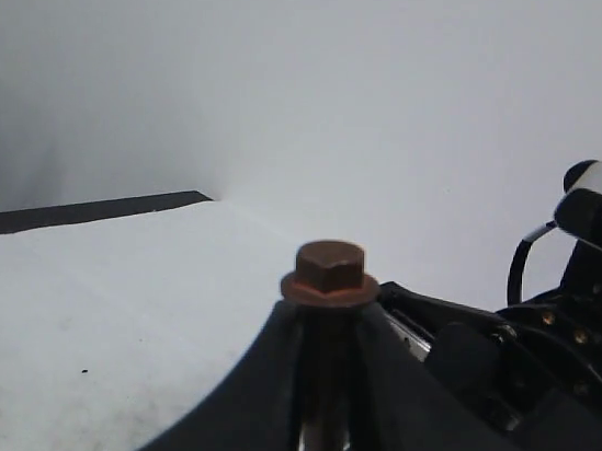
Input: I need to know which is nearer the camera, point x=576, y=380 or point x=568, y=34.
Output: point x=576, y=380
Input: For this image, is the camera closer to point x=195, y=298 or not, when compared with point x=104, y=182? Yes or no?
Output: yes
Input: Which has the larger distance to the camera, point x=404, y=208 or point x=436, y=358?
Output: point x=404, y=208
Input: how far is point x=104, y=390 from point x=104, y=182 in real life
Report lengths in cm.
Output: 70.2
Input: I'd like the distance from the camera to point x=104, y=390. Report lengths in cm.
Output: 44.1
